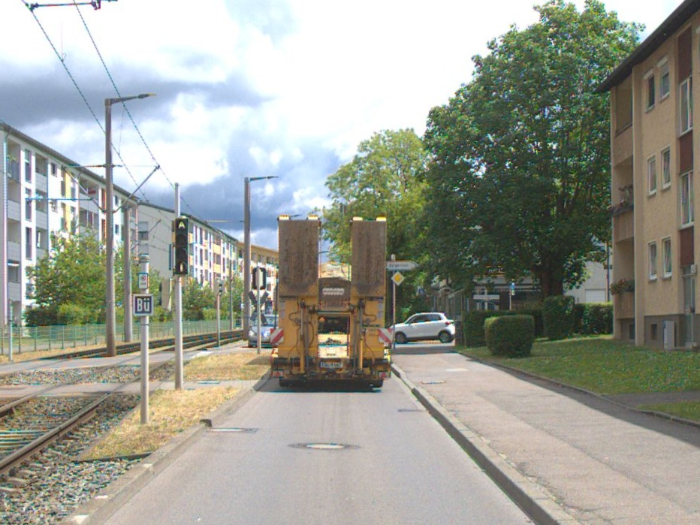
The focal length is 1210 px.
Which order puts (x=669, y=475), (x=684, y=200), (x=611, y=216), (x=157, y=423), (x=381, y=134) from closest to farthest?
1. (x=669, y=475)
2. (x=157, y=423)
3. (x=684, y=200)
4. (x=611, y=216)
5. (x=381, y=134)

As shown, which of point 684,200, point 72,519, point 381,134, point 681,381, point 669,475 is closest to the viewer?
point 72,519

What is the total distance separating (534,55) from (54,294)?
1531 inches

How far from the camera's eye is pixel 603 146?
47.8 m

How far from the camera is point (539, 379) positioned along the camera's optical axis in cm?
2635

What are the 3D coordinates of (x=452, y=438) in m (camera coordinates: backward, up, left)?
(-15.77, -2.19, -1.34)

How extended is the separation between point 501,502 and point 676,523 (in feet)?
6.75

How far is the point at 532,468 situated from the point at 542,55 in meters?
38.4

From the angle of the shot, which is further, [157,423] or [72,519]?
[157,423]

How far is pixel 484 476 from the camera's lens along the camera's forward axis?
1196cm

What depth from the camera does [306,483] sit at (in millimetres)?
11288

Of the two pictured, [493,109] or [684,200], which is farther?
[493,109]

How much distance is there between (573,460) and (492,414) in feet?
19.7

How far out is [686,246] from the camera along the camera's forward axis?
37.5 metres

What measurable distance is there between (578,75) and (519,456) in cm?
3700

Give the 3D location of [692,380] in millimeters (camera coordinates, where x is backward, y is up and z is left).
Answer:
(-22053, -2046, -6212)

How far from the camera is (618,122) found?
4666 centimetres

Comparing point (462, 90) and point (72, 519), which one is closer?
point (72, 519)

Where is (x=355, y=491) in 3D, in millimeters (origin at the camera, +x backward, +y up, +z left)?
(-10824, -1962, -51)

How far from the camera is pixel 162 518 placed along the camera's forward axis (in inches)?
363

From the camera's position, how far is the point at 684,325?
125 feet

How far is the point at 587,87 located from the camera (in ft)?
160

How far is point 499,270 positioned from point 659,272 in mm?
17345
